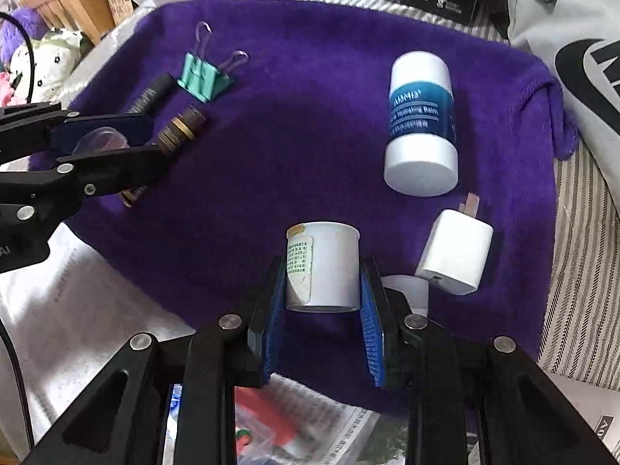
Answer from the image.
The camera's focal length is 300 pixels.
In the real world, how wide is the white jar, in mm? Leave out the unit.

28

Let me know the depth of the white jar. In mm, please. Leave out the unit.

102

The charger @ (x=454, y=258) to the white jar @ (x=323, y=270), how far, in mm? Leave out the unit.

53

